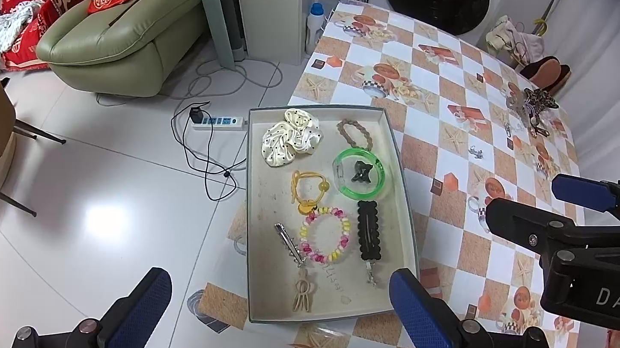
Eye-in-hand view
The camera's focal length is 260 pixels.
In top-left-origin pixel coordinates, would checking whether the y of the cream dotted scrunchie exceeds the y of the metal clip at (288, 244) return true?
no
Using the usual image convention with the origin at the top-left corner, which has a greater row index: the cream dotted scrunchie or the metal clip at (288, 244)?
the metal clip
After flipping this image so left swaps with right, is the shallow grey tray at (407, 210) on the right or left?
left
